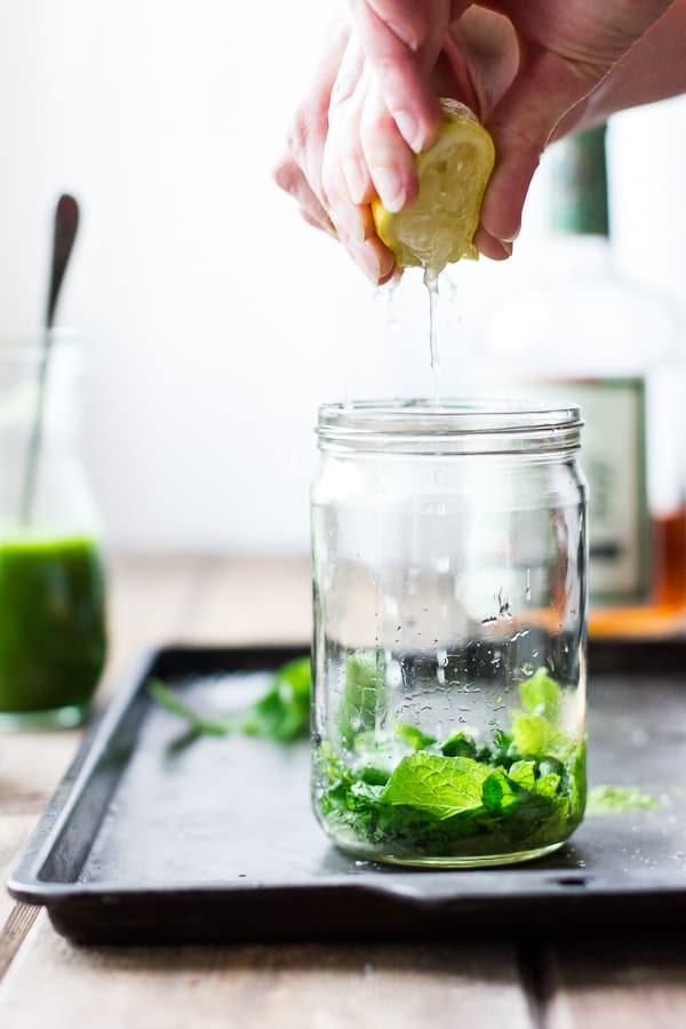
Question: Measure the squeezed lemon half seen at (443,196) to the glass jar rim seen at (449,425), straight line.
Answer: approx. 6.8 cm

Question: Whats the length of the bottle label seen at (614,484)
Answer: approx. 10.0 cm

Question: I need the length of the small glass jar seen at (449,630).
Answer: approx. 13.9 cm

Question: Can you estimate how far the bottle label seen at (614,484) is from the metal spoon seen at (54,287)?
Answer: approx. 28.9 cm

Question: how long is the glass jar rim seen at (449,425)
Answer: approx. 7.7 cm

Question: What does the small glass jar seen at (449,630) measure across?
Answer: approx. 8.0 cm

